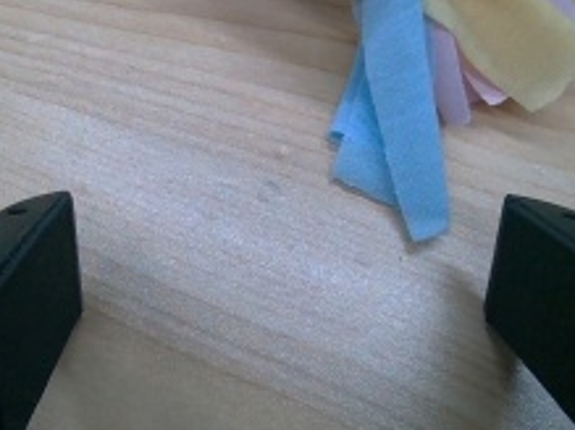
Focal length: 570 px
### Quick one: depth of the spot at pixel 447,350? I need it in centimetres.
About 10.1 cm.

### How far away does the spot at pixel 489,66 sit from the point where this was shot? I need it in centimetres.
About 11.6 cm.

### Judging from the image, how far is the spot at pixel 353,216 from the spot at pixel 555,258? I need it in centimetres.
About 4.0 cm.

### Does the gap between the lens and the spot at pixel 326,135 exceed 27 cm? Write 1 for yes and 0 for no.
0

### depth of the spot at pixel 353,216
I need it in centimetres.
About 11.1 cm.

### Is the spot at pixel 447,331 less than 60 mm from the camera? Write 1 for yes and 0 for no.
0

